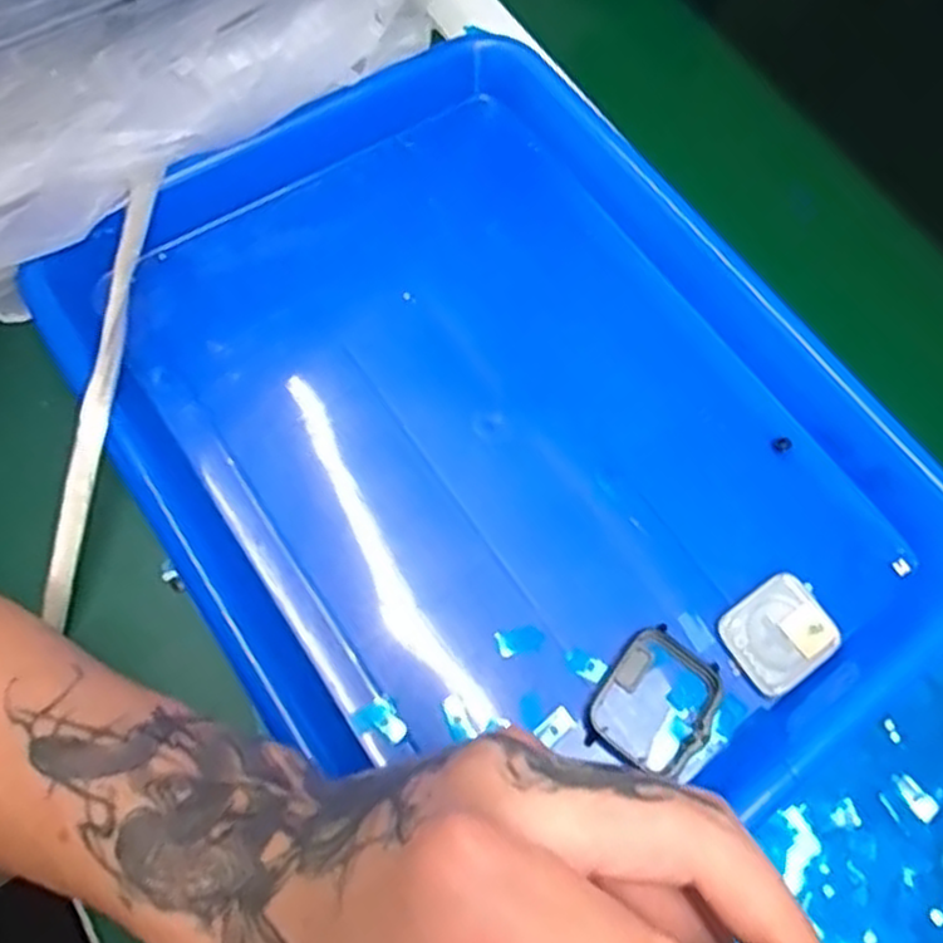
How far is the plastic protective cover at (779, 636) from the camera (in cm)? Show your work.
Opposite edges: (738, 669), (821, 605)
Physical span: about 3.9 cm
Apparent span = sqrt((821 - 738)^2 + (669 - 605)^2) = 105 px
Focal length: about 850 px
Depth = focal length * physical span / apparent span = 850 * 3.9 / 105 = 31.6 cm
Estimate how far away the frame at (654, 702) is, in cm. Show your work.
Opposite edges: (696, 656), (615, 758)
Physical span: about 4.6 cm
Apparent span = sqrt((696 - 615)^2 + (758 - 656)^2) = 130 px
Depth = focal length * physical span / apparent span = 850 * 4.6 / 130 = 30.1 cm
